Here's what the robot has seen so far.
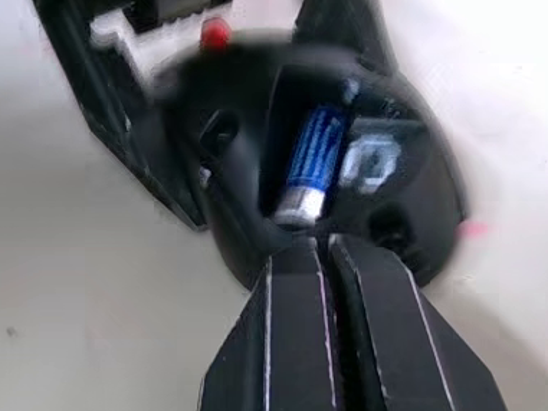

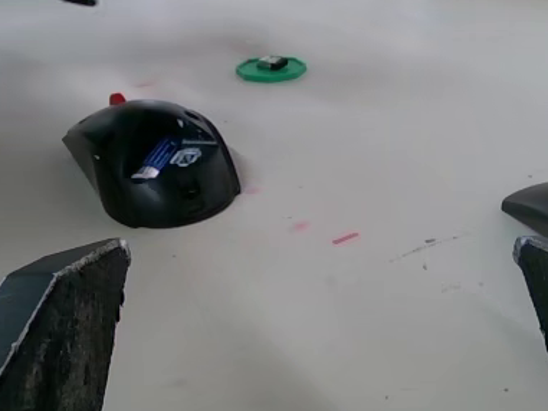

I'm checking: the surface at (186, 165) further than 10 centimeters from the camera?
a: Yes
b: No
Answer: a
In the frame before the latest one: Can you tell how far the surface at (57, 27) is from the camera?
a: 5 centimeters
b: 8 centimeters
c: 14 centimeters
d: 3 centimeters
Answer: c
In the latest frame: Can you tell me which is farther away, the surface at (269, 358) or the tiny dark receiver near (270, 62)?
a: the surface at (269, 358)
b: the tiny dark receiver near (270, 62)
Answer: b
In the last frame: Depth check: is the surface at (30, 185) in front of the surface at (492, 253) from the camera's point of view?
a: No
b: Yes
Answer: a
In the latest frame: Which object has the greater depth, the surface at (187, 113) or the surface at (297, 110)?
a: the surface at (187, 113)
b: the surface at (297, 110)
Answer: b
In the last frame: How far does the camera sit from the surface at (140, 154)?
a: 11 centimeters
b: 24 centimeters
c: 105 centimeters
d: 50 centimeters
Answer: b
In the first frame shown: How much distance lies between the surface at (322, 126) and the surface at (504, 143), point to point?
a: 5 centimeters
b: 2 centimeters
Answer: a
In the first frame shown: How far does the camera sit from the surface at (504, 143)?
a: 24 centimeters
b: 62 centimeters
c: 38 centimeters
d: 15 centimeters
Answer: d
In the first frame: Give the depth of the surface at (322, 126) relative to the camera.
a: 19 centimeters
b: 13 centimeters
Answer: b
